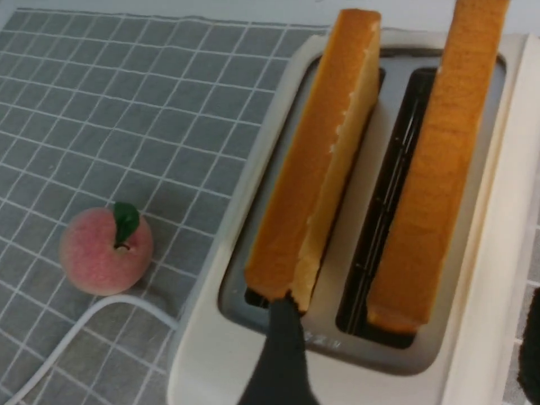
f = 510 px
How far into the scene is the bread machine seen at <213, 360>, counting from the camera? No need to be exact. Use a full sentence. Relative to the camera, the bread machine seen at <213, 360> sits at a depth of 22 centimetres.
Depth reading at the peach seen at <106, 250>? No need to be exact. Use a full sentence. The camera is separated from the peach seen at <106, 250> by 42 centimetres.
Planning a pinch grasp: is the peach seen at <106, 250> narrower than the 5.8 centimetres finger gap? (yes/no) No
